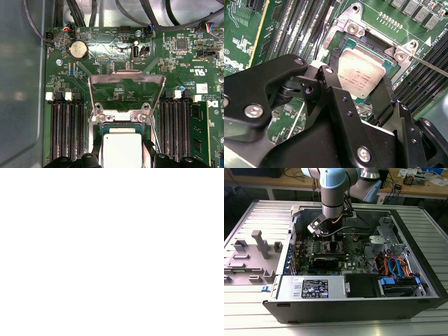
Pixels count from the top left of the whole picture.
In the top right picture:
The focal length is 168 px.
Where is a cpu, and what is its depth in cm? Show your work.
Pixel: (359, 75)
Opposite edges: (338, 59), (378, 82)
Size in the image = sqrt((378 - 338)^2 + (82 - 59)^2) = 46 px
Actual size: about 4.2 cm
Distance = focal length * actual size / size in the image = 168 * 4.2 / 46 = 15.3 cm
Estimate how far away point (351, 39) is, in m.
0.135
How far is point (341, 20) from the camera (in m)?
0.130
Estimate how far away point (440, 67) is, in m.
0.148
